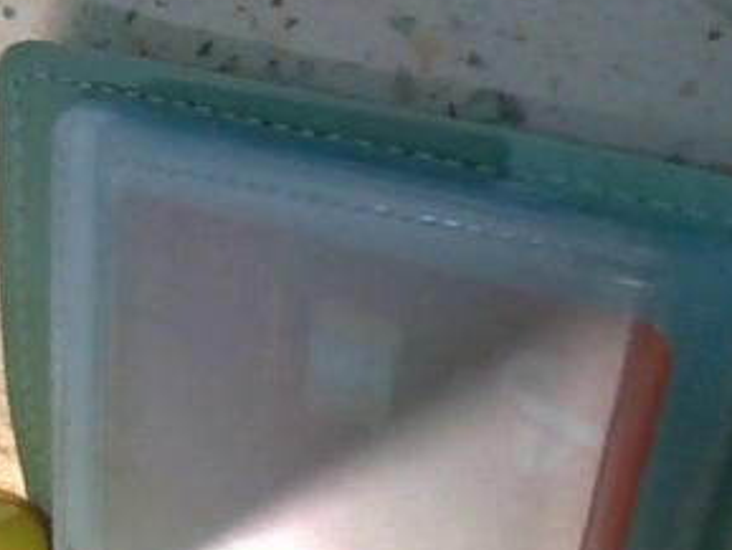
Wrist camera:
depth from camera for the point at (317, 186)
[centimetres] Round it. Spell it out.
=> Nine centimetres.
camera to the point at (697, 482) distance pls
[centimetres] Round it. Spell it out.
=> Eight centimetres.
Let me know the depth of the point at (487, 340). [centimetres] Round it. Spell it out.
=> Eight centimetres.
Is the point at (112, 36) less than 6 centimetres out from the lens? (Y/N)
=> N.
distance camera the point at (153, 432)
[centimetres] Round it. Spell it out.
=> Ten centimetres.
Looking at this photo, what's the depth of the point at (449, 115) (centimetres)? Round it. Spell it out.
=> Nine centimetres.
Please estimate how far the point at (333, 462) lies from the point at (153, 432). [centimetres] Round it. Spell it out.
=> Two centimetres.
What's the z-distance of the point at (333, 462) from the camera (centimetres)? Round it. Spell it out.
=> Nine centimetres.
